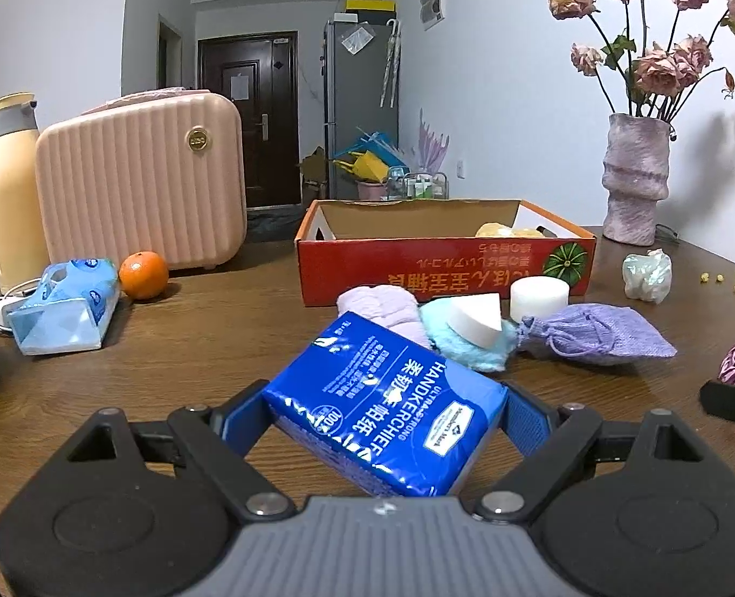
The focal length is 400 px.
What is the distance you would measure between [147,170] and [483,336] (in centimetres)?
43.6

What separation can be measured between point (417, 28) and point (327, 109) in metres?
0.930

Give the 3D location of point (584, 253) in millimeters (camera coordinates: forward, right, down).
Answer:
(400, 240, -49)

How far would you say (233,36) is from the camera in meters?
3.733

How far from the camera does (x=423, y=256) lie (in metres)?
0.393

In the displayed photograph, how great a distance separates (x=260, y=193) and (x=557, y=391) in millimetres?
4774

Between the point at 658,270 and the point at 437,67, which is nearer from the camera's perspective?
the point at 658,270

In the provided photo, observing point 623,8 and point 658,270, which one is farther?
point 623,8

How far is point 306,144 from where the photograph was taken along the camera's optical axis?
14.746 feet

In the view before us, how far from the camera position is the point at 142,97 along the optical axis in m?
0.457

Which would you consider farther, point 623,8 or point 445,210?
point 623,8

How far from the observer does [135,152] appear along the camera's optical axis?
422 mm

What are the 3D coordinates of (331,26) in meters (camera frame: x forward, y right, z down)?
(2.514, -0.290, -2.020)

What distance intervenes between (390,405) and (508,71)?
1.609 metres

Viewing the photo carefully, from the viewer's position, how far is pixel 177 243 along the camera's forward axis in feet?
1.584

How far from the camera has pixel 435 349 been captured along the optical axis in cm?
29.0

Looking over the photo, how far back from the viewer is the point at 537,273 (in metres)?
0.407

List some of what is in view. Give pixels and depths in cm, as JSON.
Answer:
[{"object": "purple drawstring pouch", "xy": [599, 335], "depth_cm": 27.5}, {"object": "light blue fluffy cloth", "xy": [462, 345], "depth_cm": 28.4}, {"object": "white round sponge", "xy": [540, 296], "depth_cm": 34.5}, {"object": "light blue tissue pack", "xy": [65, 308], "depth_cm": 30.3}, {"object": "pink case", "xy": [140, 186], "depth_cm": 44.1}, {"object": "red cardboard box", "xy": [442, 263], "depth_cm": 39.8}]
